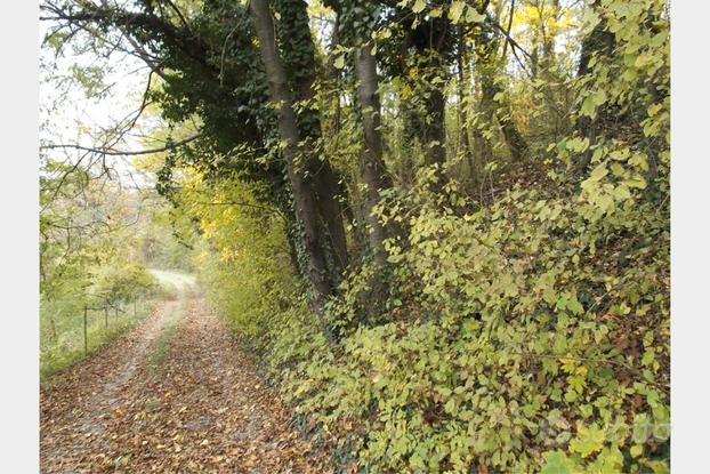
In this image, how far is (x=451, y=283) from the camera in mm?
3932

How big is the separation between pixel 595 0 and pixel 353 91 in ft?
9.99

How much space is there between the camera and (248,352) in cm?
967

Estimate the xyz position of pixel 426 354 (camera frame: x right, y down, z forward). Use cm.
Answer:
(66, 109, 382)

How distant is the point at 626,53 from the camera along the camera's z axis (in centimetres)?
204

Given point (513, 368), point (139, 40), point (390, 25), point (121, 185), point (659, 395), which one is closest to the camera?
point (659, 395)

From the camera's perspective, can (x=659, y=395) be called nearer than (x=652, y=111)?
No

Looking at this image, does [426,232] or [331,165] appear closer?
[426,232]

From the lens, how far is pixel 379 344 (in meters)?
4.01

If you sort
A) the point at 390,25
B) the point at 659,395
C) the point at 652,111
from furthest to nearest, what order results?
the point at 390,25 > the point at 659,395 > the point at 652,111

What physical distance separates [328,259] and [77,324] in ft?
41.0

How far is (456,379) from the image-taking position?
3.59 m

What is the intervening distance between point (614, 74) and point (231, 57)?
243 inches

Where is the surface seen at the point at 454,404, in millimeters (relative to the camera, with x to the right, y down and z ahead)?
(774, 1300, 3203)

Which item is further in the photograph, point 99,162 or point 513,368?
point 99,162

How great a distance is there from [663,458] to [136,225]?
13125 millimetres

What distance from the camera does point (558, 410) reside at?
273cm

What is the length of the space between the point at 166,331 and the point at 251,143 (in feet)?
33.9

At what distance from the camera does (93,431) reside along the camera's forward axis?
22.7 feet

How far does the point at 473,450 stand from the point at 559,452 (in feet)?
3.08

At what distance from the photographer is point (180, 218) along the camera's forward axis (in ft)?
35.8

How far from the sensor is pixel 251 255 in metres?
9.27

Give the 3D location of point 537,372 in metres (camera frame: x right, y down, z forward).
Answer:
(1.38, 1.03, 3.13)
